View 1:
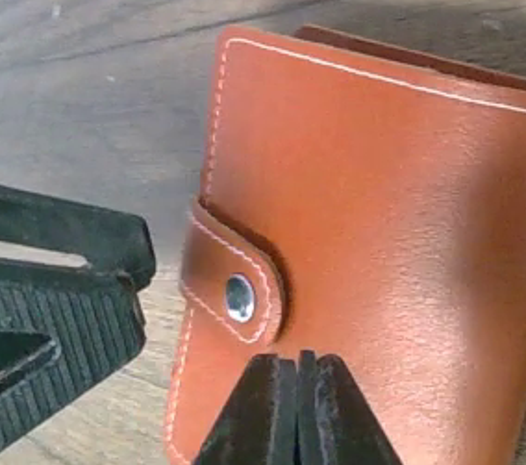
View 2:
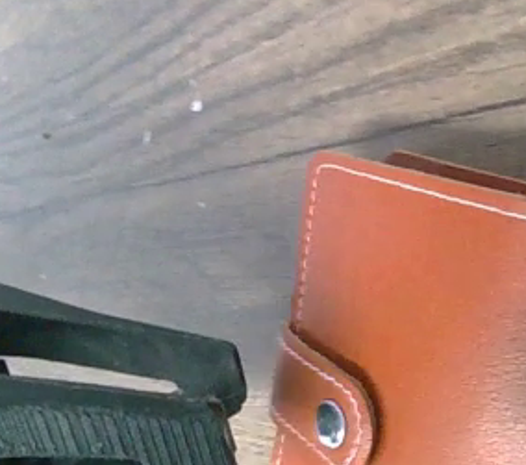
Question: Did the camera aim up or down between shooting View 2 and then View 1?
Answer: down

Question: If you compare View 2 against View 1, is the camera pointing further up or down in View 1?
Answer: down

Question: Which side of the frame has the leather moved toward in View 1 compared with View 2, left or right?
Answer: left

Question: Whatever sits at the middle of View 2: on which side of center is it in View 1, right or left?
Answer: left

